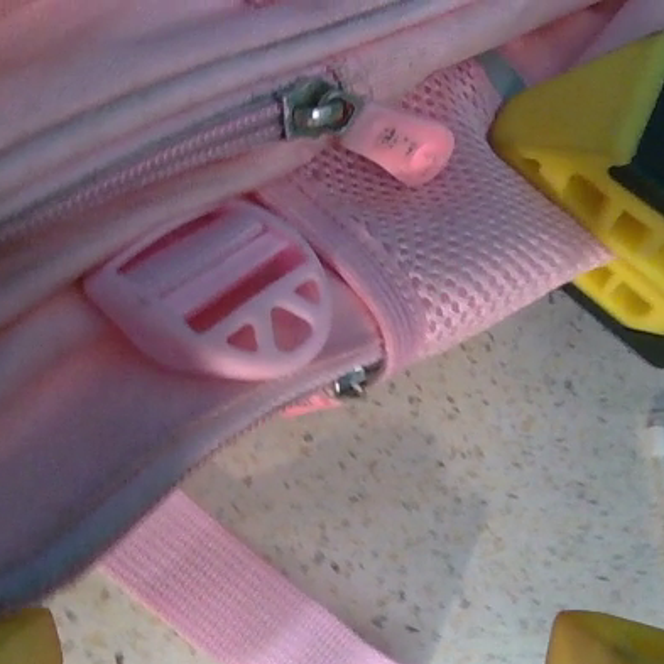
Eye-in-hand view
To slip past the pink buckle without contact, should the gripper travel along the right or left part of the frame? right
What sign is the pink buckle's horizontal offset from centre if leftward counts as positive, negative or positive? positive
